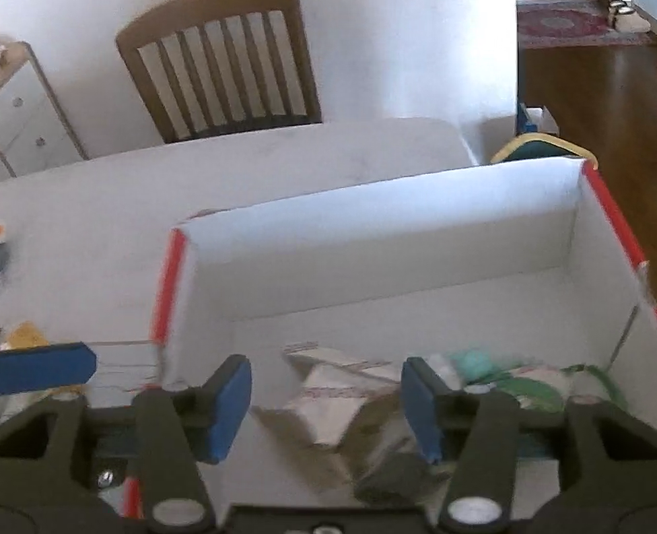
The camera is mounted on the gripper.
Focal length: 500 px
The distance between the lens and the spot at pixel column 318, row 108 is 1188 millimetres.
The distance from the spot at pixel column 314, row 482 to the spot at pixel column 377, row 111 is 1174 millimetres.
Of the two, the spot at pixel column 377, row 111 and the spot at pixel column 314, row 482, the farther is the spot at pixel column 377, row 111.
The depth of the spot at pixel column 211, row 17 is 1028 millimetres.
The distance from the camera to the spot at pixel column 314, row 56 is 1191 millimetres.
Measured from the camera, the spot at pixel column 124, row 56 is 1047 millimetres away.
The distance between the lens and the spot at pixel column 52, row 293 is 471 millimetres.
